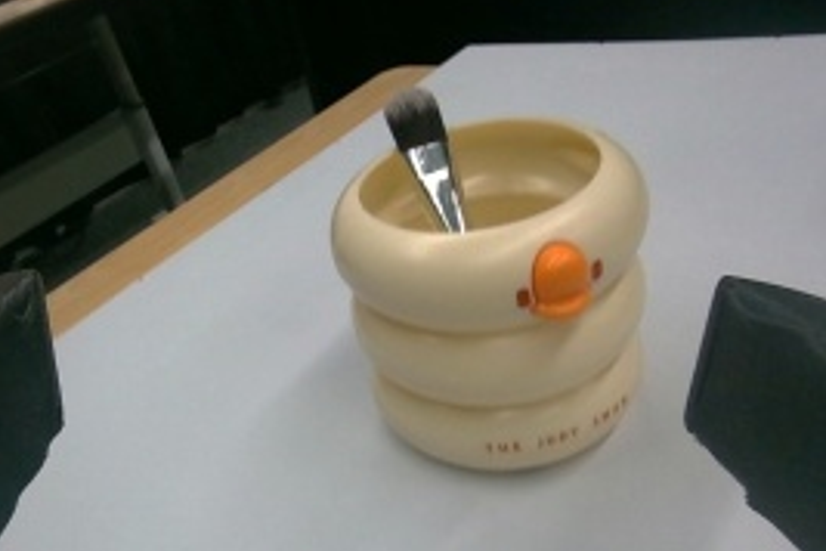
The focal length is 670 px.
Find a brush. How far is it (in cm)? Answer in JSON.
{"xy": [413, 116], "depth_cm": 24.6}
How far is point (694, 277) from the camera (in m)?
0.305
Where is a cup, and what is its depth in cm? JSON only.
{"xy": [496, 308], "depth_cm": 19.3}
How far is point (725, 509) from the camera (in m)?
0.213
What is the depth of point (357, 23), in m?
1.228
